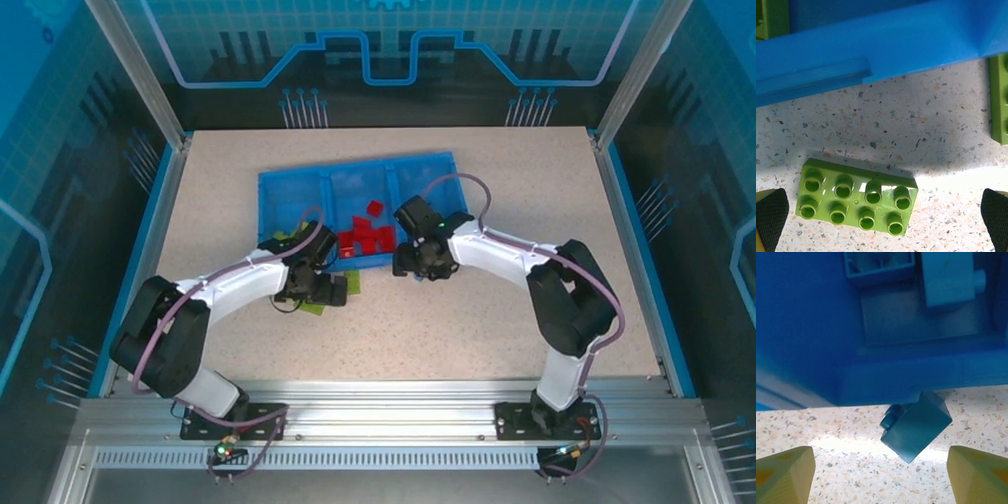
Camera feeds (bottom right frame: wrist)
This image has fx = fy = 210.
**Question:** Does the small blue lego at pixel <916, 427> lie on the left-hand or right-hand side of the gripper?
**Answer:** Right, as far as I can tell.

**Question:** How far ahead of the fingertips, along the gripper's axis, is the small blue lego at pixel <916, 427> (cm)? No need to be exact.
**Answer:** I'd say 1 centimetre.

